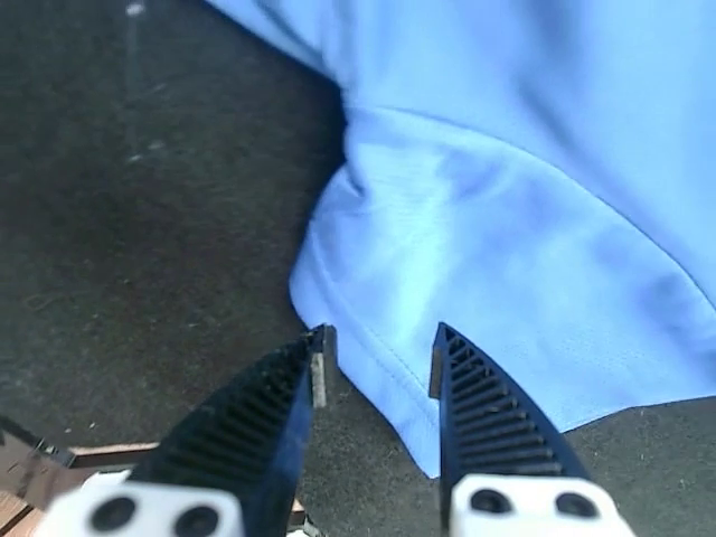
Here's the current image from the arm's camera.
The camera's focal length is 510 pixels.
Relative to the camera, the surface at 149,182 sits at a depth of 15.8 centimeters.
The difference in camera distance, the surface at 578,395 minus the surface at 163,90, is 3.5 centimeters.
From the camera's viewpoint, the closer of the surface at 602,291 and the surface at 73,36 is the surface at 73,36.
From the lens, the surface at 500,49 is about 13.3 centimeters away.
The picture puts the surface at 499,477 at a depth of 8.3 centimeters.
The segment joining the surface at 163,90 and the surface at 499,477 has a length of 13.0 centimeters.
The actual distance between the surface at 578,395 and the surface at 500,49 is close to 12.0 centimeters.
